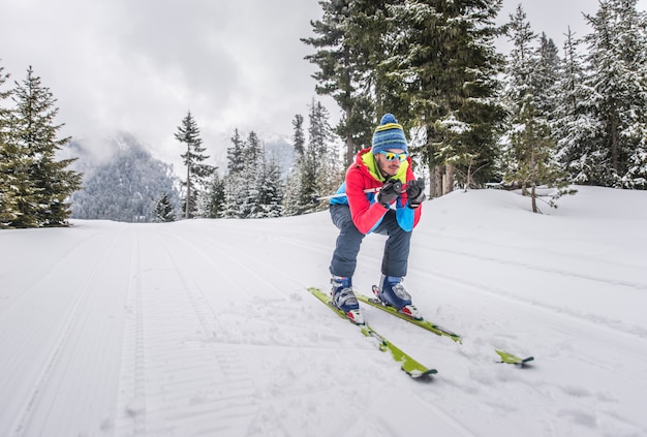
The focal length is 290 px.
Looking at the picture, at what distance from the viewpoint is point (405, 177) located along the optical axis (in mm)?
2895

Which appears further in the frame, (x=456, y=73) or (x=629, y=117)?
(x=629, y=117)

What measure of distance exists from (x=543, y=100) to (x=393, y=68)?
18669 millimetres

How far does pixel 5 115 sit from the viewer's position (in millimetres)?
11672

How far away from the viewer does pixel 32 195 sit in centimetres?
1409

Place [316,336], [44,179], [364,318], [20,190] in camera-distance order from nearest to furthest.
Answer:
[316,336] < [364,318] < [20,190] < [44,179]

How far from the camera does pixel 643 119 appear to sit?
15914 millimetres

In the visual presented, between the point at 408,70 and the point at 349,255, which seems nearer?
the point at 349,255

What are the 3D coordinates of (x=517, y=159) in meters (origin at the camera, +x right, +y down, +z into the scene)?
(6.03, -1.83, 9.09)

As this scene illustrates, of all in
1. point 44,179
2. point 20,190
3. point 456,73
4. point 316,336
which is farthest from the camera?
point 44,179

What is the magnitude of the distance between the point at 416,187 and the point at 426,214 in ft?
23.9

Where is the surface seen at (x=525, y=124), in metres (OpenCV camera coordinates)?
(6.07, -2.82, 8.77)

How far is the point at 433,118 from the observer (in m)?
11.1

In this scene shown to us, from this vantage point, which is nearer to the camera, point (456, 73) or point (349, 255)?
point (349, 255)

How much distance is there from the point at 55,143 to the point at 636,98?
3329cm

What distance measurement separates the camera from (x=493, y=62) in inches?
423

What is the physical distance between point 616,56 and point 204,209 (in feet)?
144

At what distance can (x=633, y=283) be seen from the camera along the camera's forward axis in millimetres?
3105

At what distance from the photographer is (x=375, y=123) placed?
44.6 ft

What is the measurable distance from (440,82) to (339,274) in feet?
35.7

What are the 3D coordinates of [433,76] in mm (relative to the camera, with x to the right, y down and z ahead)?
(4138, -5323, 10984)

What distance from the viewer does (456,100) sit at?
10734 millimetres

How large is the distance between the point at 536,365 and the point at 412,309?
0.91m
